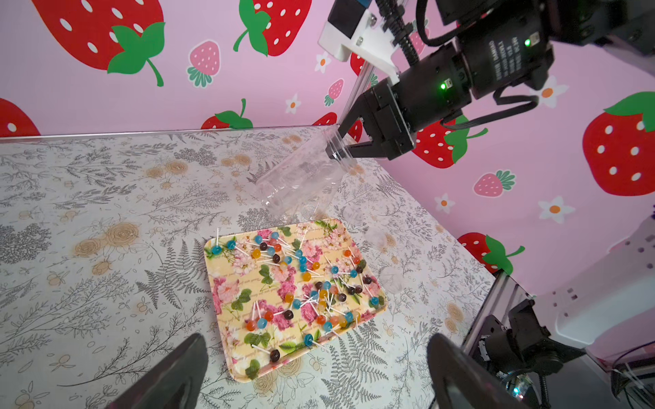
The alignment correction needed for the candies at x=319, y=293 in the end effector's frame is 0.1 cm to the right and 21.2 cm down.
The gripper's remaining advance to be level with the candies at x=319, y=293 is 23.3 cm.
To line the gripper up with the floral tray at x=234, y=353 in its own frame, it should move 11.3 cm to the left and 20.8 cm down.
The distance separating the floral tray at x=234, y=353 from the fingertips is 27.1 cm.
